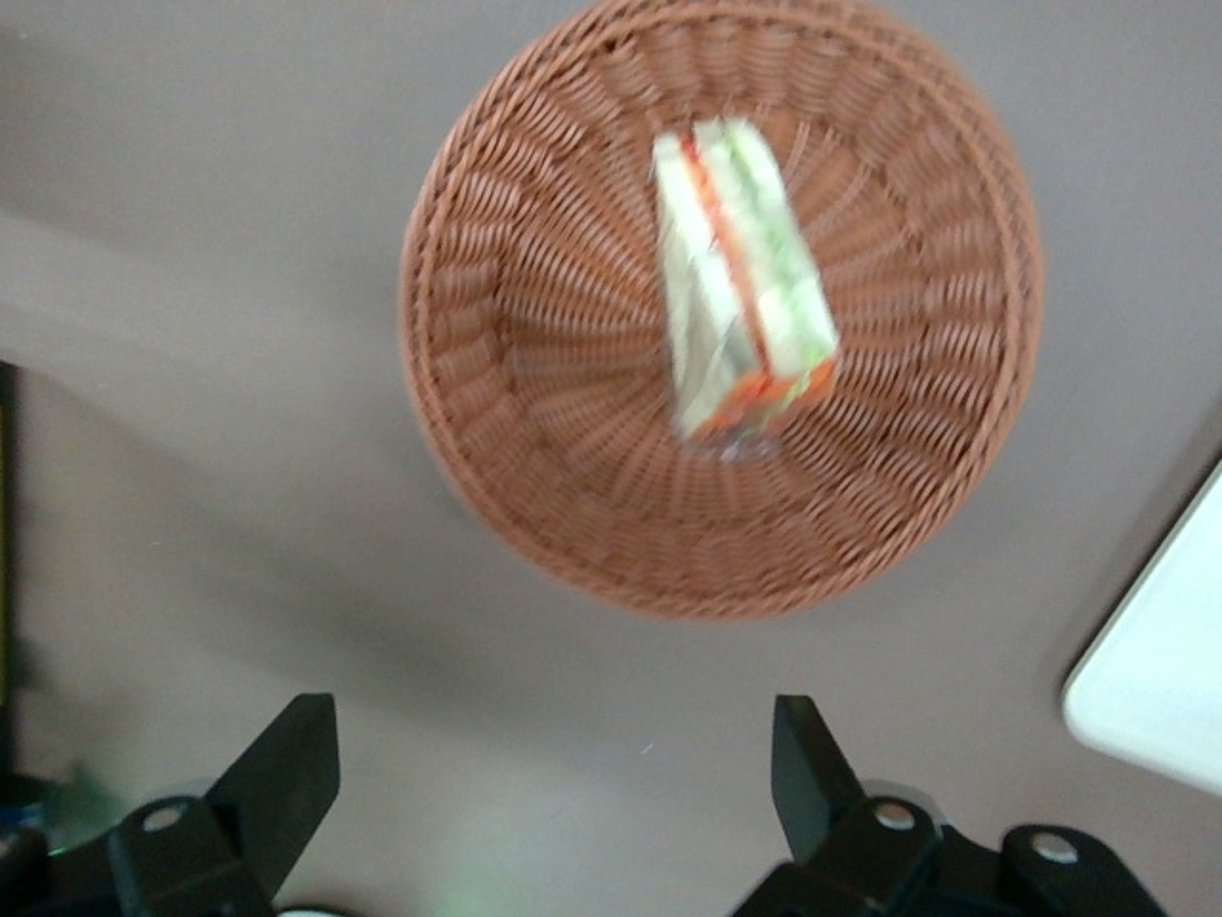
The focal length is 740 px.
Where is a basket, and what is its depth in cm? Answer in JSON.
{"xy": [535, 478], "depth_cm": 40.4}
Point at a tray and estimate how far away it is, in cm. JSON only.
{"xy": [1165, 660], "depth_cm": 42.5}
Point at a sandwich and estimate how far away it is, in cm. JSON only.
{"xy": [741, 277], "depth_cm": 28.9}
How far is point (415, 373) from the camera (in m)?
0.36
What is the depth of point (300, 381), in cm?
43.3
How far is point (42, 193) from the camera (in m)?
0.41
